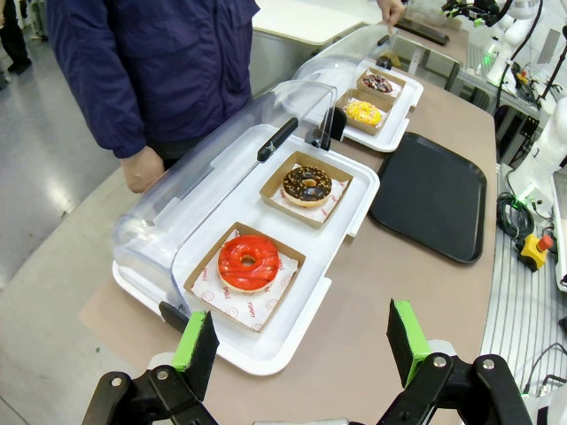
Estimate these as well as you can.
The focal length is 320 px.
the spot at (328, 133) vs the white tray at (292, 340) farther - the spot at (328, 133)
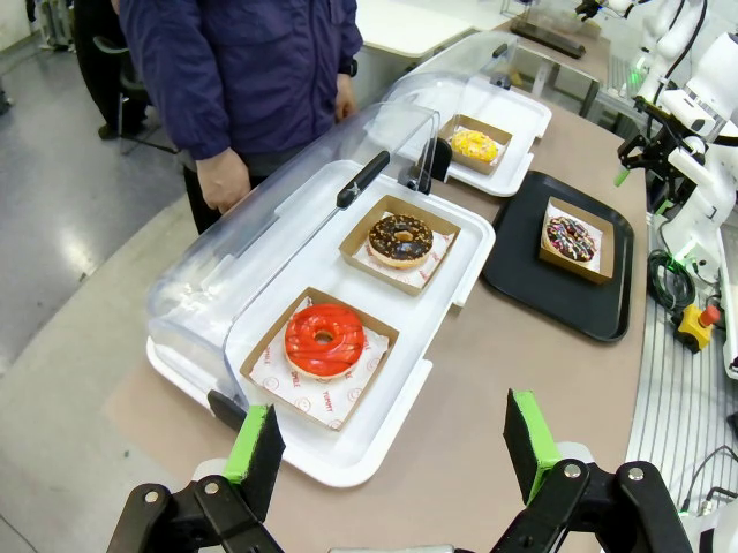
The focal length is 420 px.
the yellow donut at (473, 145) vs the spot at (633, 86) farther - the spot at (633, 86)
